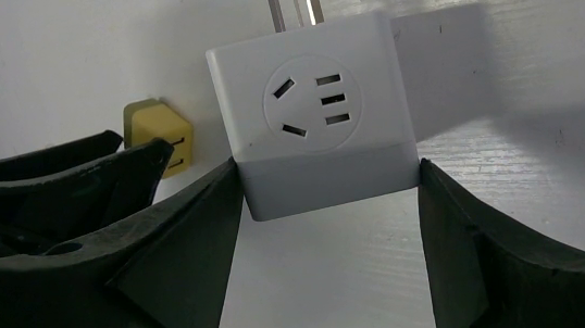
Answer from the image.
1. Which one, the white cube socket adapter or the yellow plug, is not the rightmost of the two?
The yellow plug.
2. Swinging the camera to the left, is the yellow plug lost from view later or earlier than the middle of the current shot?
Later.
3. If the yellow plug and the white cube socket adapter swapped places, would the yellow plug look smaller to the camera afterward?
No.
